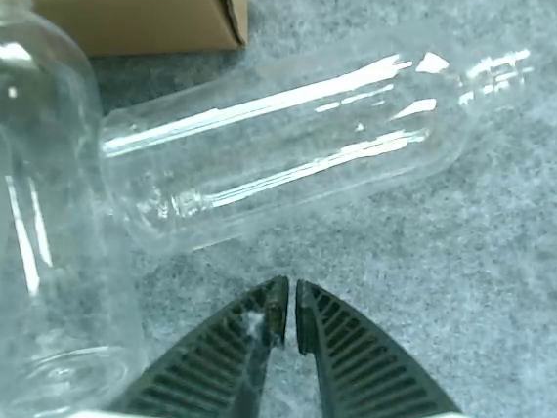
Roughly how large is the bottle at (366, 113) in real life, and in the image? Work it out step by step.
Real size ≈ 14.0 cm
Edges: (111, 194), (529, 62)
Size in the image = √((529 - 111)² + (194 - 62)²) = 438 px
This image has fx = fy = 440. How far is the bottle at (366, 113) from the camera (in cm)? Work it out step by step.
Distance from the camera = focal length · real size / size in the image = 440 · 14.0 / 438 = 14.1 cm
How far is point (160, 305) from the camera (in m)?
0.138
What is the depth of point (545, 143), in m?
0.138
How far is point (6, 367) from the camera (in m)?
0.136
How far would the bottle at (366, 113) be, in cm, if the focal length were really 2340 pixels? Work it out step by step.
Distance from the camera = focal length · real size / size in the image = 2340 · 14.0 / 438 = 74.8 cm
